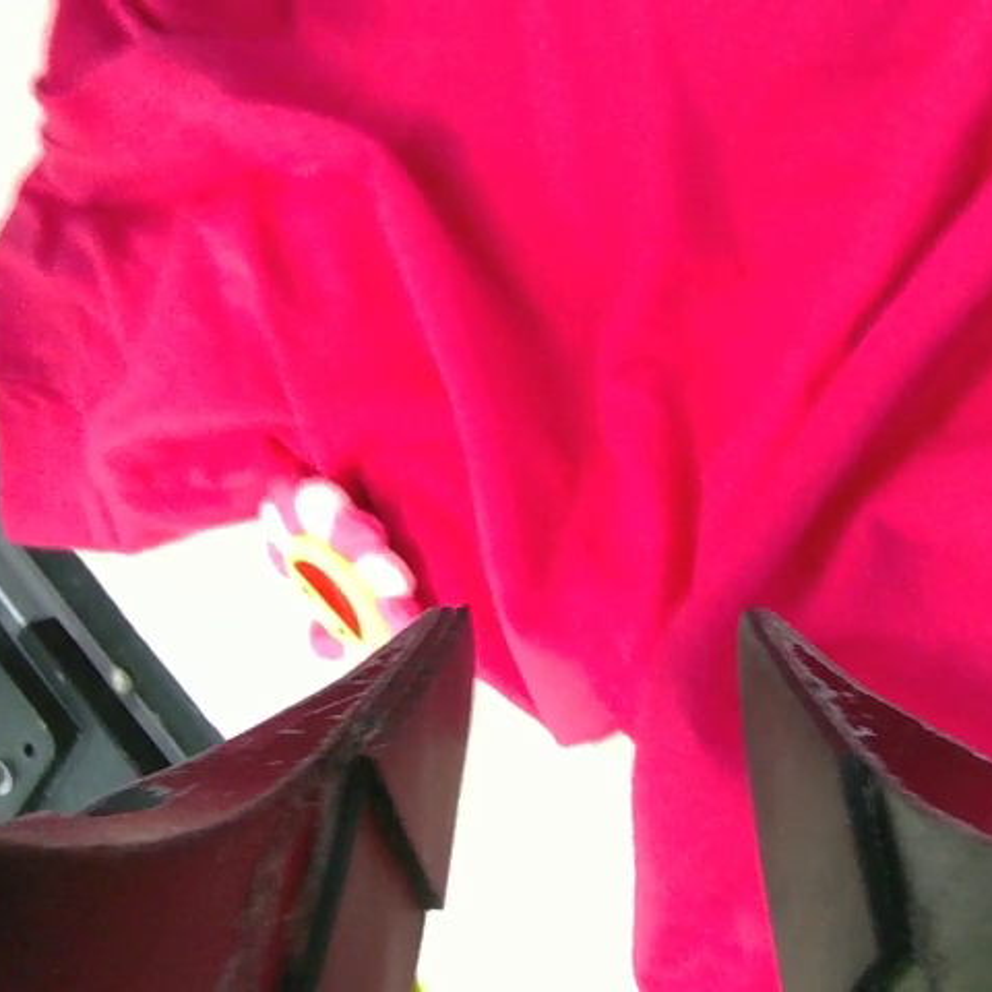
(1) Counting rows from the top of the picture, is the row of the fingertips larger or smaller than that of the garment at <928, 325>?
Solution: Larger.
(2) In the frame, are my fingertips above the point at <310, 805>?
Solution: Yes.
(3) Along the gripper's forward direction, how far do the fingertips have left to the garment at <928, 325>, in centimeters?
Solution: About 6.1 cm.
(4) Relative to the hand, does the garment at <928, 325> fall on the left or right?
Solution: Right.
